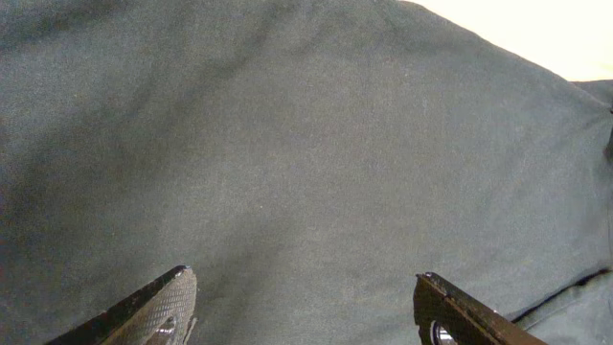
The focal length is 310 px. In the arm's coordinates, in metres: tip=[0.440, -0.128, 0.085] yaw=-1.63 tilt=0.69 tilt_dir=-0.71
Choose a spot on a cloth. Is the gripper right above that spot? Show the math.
Cloth: pixel (311, 148)
Spot straight below the gripper: (233, 242)
Error right in the image: about 0.050 m
Error up in the image: about 0.058 m
Image right, in the arm's axes = (cos(yaw), sin(yaw)) = (cos(-1.63), sin(-1.63)) = (-0.059, -0.998)
Image up, in the arm's axes = (-sin(yaw), cos(yaw)) = (0.998, -0.059)
Move = error right * image right + error up * image up = 0.050 * (-0.059, -0.998) + 0.058 * (0.998, -0.059) = (0.055, -0.053) m
Goal = tip + move = (0.440, -0.128) + (0.055, -0.053) = (0.495, -0.181) m
Distance to move = sqrt(0.055^2 + (-0.053)^2) = 0.076 m
Lined up (within 0.02 m)? 0.076 >= 0.02, so no
